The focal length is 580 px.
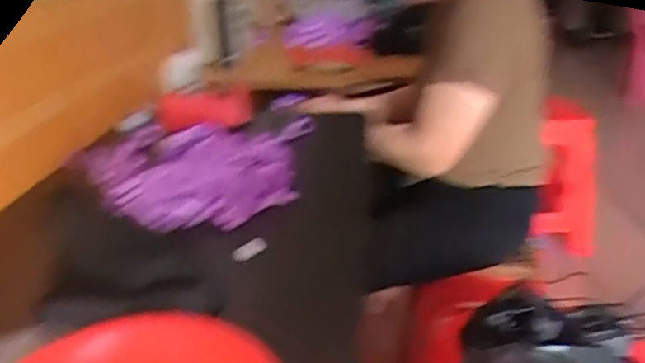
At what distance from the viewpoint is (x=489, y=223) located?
1.219 meters

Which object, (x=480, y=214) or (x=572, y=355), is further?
(x=480, y=214)

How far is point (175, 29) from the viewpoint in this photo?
1.548 m

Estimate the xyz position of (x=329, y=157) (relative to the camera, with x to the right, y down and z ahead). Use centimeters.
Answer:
(1.5, -4.9, 123.1)

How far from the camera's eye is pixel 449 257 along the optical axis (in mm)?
1287

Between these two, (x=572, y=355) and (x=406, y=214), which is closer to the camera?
(x=572, y=355)

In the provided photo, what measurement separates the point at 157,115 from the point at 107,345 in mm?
692

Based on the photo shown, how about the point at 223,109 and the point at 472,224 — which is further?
the point at 472,224

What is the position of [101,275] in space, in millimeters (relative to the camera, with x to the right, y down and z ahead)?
(-199, 85, 527)

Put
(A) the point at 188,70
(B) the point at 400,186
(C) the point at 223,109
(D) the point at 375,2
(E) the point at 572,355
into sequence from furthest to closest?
(D) the point at 375,2 → (A) the point at 188,70 → (B) the point at 400,186 → (C) the point at 223,109 → (E) the point at 572,355

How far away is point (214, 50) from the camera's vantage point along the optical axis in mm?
1564

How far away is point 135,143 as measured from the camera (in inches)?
39.28

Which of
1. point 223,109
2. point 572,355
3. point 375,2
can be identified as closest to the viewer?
point 572,355

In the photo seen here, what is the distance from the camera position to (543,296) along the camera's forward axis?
3.375 ft

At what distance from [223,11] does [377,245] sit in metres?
0.708

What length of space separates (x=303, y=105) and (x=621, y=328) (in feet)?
2.398

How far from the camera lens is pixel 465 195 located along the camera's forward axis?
1.149 m

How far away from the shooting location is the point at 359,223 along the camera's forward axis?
1302 mm

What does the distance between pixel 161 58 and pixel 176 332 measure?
1.245 metres

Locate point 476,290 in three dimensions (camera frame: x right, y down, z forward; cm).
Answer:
(30.9, 22.0, 117.6)

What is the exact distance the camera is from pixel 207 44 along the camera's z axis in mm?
1561

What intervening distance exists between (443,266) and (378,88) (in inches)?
17.29

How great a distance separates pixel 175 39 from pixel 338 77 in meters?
0.455
